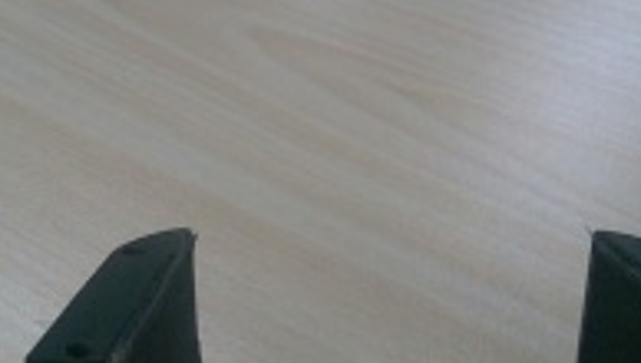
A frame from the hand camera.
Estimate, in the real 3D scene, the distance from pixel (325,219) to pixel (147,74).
Roughly 75 mm

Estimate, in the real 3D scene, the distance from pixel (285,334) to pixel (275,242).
Roughly 25 mm

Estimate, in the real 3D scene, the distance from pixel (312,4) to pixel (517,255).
Roughly 116 mm

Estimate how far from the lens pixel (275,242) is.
Roughly 159 mm

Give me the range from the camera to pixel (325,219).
Roughly 165 mm

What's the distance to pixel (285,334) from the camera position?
Roughly 141 mm

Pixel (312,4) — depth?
Roughly 235 mm

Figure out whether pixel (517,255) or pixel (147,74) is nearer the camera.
Pixel (517,255)

